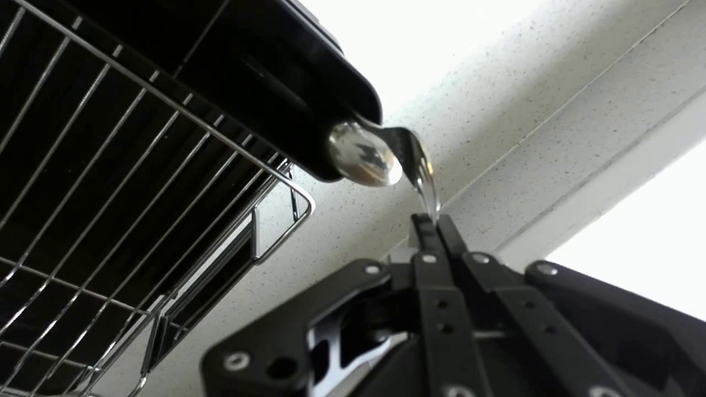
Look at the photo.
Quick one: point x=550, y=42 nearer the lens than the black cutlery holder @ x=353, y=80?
No
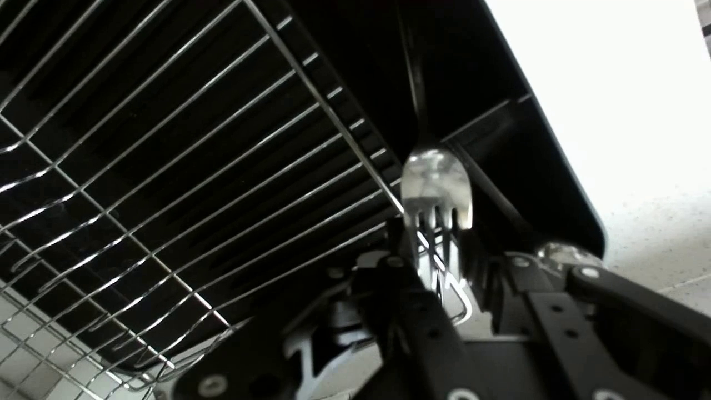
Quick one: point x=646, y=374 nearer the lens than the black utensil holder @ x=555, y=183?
Yes
